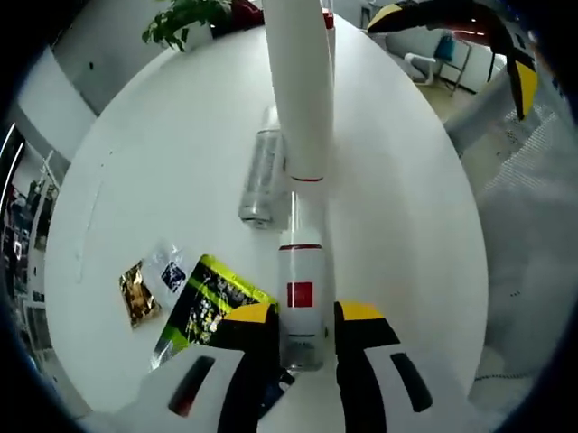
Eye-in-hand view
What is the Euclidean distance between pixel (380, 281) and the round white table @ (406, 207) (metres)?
Looks like 0.070 m.
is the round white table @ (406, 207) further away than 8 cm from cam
Yes.
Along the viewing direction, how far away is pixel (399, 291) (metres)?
Somewhere near 0.125 m.
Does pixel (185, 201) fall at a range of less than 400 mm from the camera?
Yes.
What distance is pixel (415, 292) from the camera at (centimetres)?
Approximately 12.2 cm.
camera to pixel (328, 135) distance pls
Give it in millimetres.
Estimated at 94 mm.
